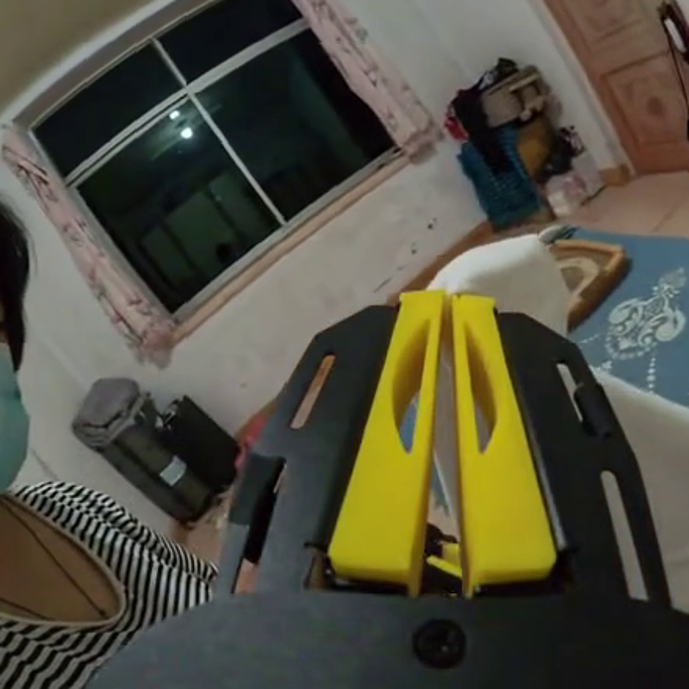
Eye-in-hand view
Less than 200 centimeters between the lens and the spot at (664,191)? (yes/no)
No

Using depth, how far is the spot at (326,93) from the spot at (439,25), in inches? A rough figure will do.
54 inches

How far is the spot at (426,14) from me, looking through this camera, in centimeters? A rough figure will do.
368 centimeters

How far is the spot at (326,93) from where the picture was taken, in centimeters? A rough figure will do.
394 centimeters

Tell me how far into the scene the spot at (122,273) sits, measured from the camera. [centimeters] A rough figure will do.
372 centimeters

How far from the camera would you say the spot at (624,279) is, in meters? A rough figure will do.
1.30 meters

